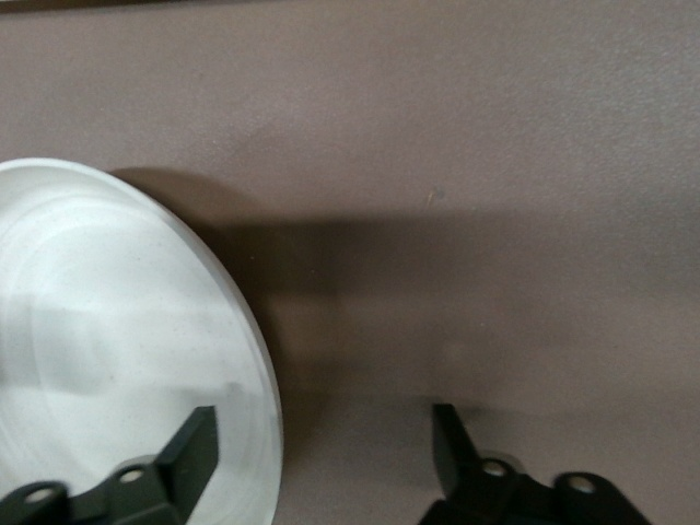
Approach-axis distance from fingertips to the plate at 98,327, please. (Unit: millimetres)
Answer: 33 mm
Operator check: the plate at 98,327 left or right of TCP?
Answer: left
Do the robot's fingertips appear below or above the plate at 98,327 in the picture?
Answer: below
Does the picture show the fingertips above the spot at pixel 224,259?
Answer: no
